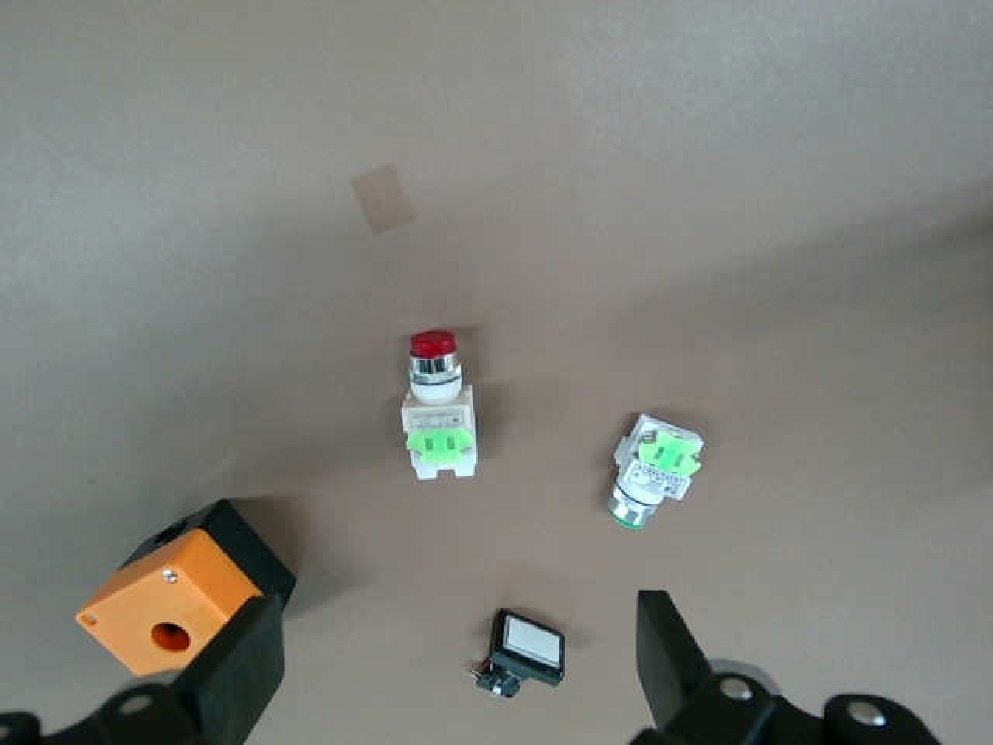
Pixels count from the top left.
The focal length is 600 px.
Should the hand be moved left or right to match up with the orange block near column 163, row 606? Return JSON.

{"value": "left"}

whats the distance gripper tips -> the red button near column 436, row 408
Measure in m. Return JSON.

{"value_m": 0.162}

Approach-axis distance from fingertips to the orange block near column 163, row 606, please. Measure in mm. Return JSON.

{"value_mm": 151}

